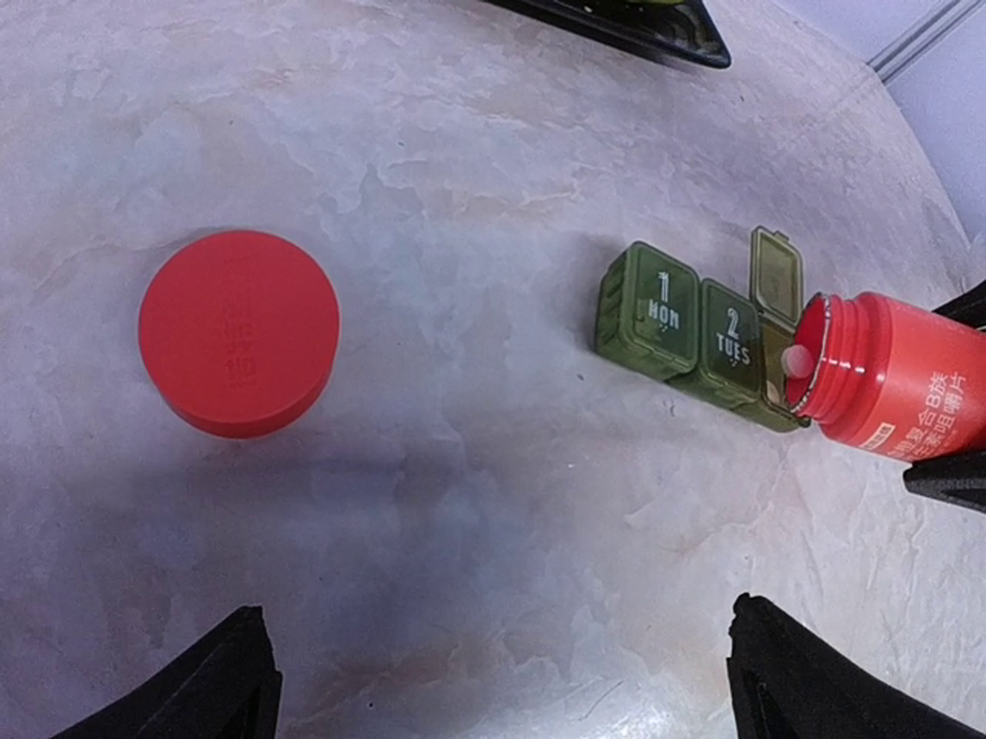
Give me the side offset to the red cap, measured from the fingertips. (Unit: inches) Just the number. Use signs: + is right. -2.4
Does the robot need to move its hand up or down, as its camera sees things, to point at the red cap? up
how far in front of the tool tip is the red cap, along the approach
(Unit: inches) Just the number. 2.1
